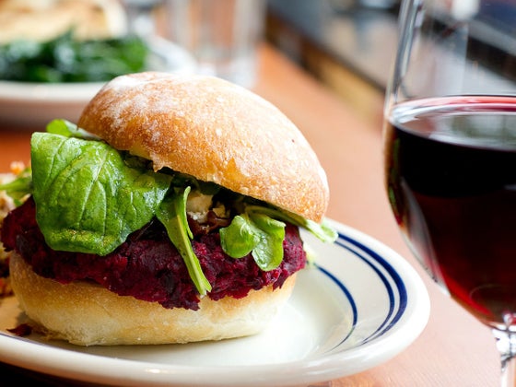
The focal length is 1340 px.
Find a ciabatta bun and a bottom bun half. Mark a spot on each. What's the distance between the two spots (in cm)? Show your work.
Ciabatta bun: at (206, 155), depth ≈ 46.9 cm
Bottom bun half: at (136, 316), depth ≈ 46.7 cm
Offset in the image plane ≈ 6.1 cm
Depth offset = 46.9 - 46.7 = 0.2 cm
Total distance = sqrt(offset in the image plane^2 + depth offset^2) = sqrt(6.1^2 + 0.2^2) = 6.1 cm
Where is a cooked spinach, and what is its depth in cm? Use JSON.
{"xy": [1, 63], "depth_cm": 82.5}
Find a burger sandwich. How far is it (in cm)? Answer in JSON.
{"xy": [165, 216], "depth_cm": 46.9}
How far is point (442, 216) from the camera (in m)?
0.381
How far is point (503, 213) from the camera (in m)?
0.372
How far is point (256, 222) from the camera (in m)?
0.479
